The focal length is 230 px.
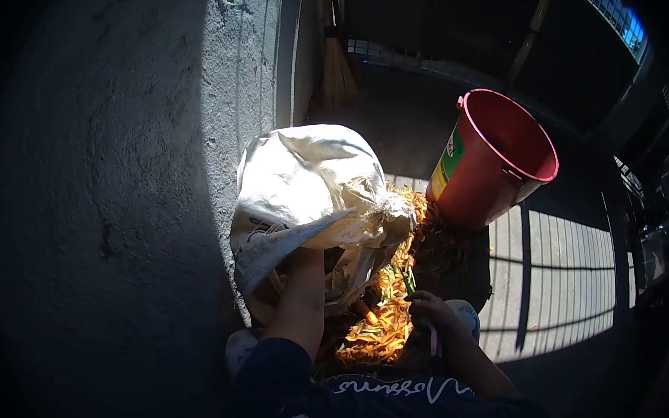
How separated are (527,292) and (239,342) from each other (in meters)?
1.280

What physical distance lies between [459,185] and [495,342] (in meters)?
0.750

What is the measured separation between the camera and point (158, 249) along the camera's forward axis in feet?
1.099

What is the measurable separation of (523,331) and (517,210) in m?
0.679

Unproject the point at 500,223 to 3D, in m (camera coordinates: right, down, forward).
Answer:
(0.874, 0.068, 1.006)

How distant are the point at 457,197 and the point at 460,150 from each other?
0.215m

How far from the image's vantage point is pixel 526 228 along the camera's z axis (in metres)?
0.990

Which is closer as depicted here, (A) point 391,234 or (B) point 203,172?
(B) point 203,172

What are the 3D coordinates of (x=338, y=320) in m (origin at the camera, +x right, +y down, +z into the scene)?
(0.014, 0.385, 0.741)

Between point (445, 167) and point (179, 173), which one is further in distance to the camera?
point (445, 167)

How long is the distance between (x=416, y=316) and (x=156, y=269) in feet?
1.672

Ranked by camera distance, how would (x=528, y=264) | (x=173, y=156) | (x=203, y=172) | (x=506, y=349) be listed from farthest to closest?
(x=528, y=264) > (x=506, y=349) > (x=203, y=172) > (x=173, y=156)

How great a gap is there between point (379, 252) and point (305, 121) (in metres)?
0.978

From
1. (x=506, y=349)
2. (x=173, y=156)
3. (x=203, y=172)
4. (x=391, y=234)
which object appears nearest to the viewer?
(x=173, y=156)

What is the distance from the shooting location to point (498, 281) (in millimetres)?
877

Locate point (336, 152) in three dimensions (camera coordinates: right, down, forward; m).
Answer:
(0.006, -0.141, 0.572)

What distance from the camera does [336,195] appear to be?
563mm

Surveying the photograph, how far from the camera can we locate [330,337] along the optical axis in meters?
0.747

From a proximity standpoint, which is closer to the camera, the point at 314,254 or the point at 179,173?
the point at 179,173

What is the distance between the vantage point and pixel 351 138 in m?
0.577

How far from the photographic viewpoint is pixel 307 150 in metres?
0.603

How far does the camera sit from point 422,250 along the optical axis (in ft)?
3.075

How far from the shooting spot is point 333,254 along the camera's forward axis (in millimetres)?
629
